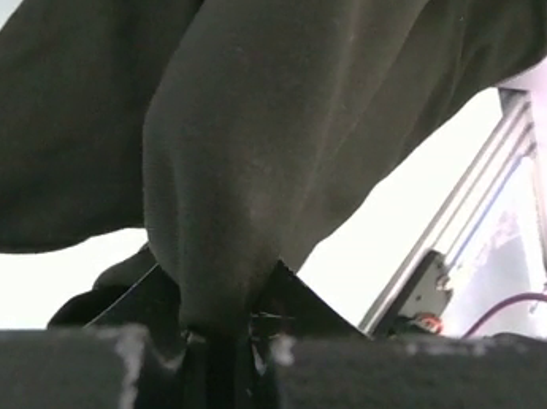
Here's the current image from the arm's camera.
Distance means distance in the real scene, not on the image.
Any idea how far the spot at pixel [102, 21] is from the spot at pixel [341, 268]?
14.7 in
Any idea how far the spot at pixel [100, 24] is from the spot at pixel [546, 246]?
30.9 in
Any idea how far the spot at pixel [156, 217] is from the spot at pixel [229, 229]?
0.6 in
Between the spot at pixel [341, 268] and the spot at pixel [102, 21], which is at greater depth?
The spot at pixel [341, 268]
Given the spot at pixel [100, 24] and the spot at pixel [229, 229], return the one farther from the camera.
The spot at pixel [100, 24]
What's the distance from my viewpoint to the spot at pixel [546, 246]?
32.5 in
